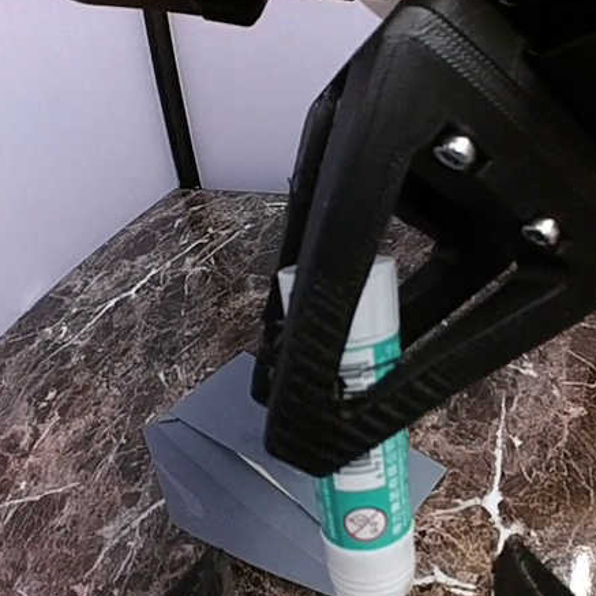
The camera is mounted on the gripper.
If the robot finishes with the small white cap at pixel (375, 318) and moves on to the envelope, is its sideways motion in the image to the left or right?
left
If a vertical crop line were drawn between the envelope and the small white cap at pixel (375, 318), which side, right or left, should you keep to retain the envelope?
left
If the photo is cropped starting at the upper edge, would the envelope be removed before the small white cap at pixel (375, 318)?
no
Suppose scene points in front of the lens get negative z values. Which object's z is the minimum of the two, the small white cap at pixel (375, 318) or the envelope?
the envelope
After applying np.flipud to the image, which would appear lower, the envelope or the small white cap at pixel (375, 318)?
the small white cap
